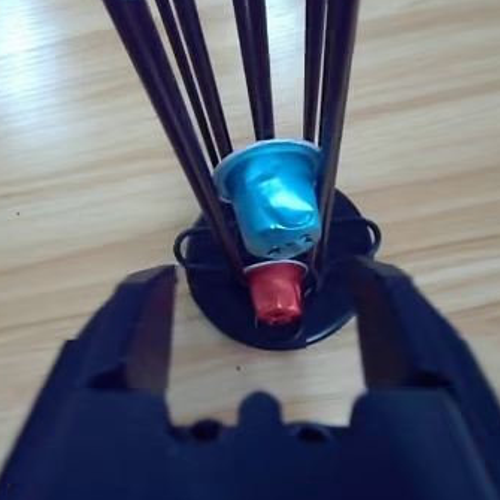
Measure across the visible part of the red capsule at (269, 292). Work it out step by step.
Real span: about 2.6 cm
Endpoints: (251, 292), (302, 292)
Span in the image = 302 - 251 = 51 px
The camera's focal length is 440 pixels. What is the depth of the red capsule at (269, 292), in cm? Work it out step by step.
Distance = focal length * real span / span in the image = 440 * 2.6 / 51 = 22.4 cm
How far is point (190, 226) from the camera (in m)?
0.279
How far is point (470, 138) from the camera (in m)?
0.280
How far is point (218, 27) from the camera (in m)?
0.318
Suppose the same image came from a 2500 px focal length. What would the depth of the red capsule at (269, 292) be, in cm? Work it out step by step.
Distance = focal length * real span / span in the image = 2500 * 2.6 / 51 = 127.5 cm
